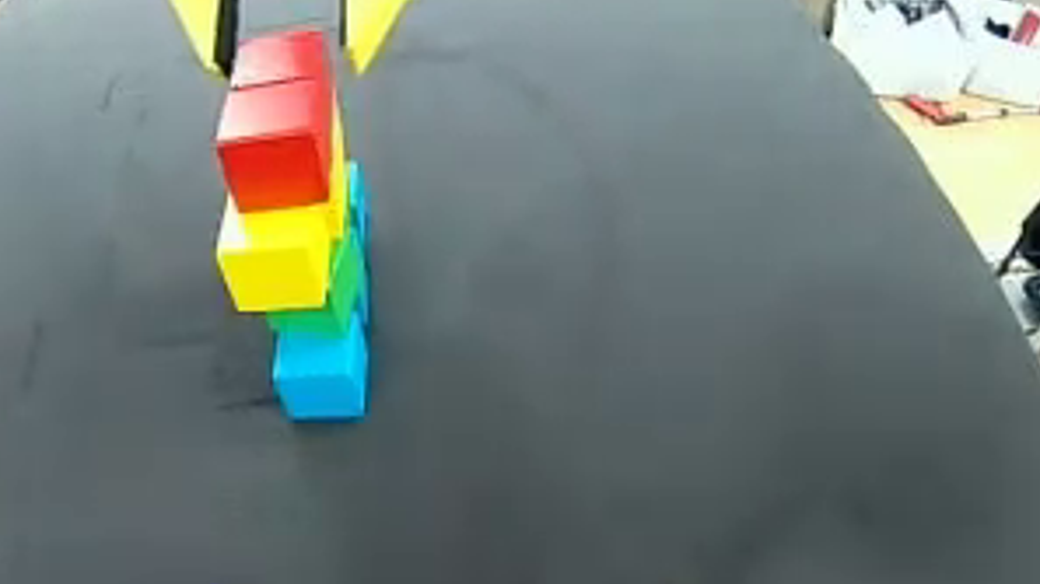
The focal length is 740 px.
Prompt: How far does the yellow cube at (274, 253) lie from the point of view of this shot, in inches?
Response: 8.8 in

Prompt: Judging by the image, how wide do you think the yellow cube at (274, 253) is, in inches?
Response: 1.4 in

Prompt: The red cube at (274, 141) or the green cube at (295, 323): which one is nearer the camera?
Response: the red cube

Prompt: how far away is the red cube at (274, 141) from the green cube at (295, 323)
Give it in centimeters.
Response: 7.7 cm

